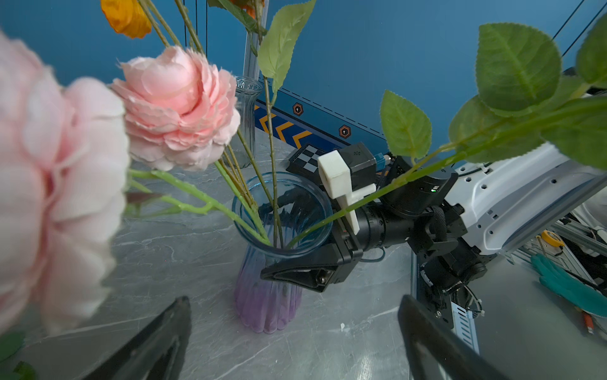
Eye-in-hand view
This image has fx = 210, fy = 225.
(1) Would the point at (x=286, y=313) be more than 80cm from the camera in this shot?
Solution: no
(2) Would the point at (x=472, y=301) be more than 25cm from the camera in this shot?
Solution: yes
(3) Would the point at (x=286, y=91) be more than 190cm from the camera in this shot?
Solution: no
(4) Would the point at (x=152, y=269) be more than 20cm from the camera in this shot?
Solution: yes
(5) Would the point at (x=468, y=29) be more than 100cm from the camera in this shot?
Solution: no
(6) Would the point at (x=328, y=244) be more than 31cm from the camera in this shot?
Solution: no
